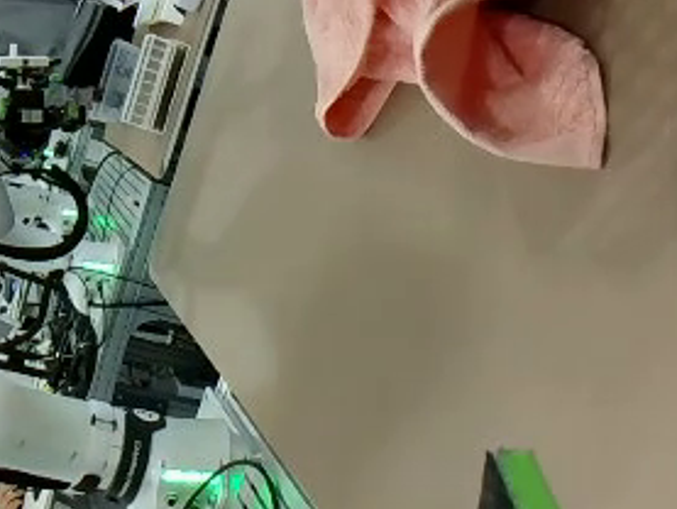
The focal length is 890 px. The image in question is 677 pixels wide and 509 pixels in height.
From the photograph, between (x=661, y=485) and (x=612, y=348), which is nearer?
(x=661, y=485)

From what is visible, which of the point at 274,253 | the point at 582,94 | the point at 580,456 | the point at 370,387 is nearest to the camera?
the point at 580,456

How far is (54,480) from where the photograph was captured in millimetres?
1125

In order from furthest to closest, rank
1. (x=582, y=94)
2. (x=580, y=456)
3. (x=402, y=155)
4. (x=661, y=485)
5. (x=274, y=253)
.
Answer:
(x=274, y=253) > (x=402, y=155) > (x=582, y=94) > (x=580, y=456) > (x=661, y=485)

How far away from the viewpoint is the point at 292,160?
84.1cm

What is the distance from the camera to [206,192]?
1.08 m

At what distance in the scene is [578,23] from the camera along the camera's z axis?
0.49m

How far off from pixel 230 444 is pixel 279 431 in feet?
1.51

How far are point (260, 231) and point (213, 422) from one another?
0.40 m

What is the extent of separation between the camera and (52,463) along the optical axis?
1.05m

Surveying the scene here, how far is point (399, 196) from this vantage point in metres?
0.63

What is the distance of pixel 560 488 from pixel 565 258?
0.387 feet

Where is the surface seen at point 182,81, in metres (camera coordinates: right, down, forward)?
(-0.350, -0.392, 1.957)

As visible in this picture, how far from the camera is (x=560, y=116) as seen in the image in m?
0.48

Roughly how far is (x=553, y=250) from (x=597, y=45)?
116mm

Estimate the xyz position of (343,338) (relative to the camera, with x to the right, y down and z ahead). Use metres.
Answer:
(0.004, 0.062, 0.650)

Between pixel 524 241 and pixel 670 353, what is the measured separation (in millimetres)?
136

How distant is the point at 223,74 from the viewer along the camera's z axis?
3.747 feet

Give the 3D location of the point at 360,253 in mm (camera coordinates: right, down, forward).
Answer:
(17, -1, 665)

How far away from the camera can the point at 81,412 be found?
3.525 feet

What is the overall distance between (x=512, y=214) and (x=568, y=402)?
0.411 feet

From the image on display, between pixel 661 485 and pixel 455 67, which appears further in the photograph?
pixel 455 67

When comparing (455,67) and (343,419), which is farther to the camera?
(343,419)
